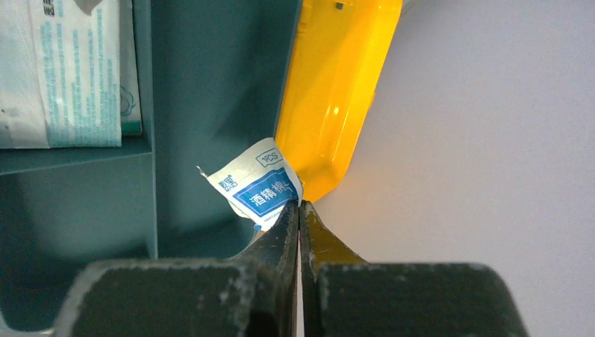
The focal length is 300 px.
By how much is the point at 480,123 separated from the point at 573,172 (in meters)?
0.10

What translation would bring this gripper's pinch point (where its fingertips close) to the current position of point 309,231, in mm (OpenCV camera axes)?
(4, 3, -50)

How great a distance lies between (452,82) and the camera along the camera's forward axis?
0.37 m

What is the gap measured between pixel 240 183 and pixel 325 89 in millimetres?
188

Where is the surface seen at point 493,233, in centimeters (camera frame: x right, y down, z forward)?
(18.0, 5.9, 27.9)

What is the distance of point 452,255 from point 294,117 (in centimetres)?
19.7

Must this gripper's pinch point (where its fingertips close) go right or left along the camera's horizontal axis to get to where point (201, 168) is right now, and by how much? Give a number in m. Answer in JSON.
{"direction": "left", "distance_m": 0.064}

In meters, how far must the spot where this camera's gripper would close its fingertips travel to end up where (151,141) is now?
0.08

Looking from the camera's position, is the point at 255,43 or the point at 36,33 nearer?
the point at 36,33

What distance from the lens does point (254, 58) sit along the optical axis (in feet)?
0.61

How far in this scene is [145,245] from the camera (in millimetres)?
190

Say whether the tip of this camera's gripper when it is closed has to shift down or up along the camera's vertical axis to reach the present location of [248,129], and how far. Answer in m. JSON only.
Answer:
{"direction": "up", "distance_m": 0.045}

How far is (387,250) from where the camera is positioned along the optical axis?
30.6 cm

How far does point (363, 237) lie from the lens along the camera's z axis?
0.32 metres

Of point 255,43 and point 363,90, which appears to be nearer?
point 255,43

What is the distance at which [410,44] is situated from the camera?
42.8 centimetres

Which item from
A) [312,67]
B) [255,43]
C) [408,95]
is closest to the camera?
[255,43]

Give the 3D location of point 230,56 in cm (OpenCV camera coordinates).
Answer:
(-4.1, -6.6, 17.6)

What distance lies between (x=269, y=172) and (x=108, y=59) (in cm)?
8.7

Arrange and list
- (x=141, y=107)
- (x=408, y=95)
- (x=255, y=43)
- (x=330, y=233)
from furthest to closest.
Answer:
(x=408, y=95) > (x=255, y=43) > (x=141, y=107) > (x=330, y=233)

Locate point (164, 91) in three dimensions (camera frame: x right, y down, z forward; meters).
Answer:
(-0.072, -0.041, 0.159)

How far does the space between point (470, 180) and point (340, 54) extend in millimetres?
184

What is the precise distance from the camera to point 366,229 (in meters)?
0.33

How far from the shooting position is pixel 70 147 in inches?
5.63

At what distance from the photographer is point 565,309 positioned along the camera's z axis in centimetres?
23.5

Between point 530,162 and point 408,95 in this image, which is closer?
point 530,162

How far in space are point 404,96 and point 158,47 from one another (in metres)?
0.32
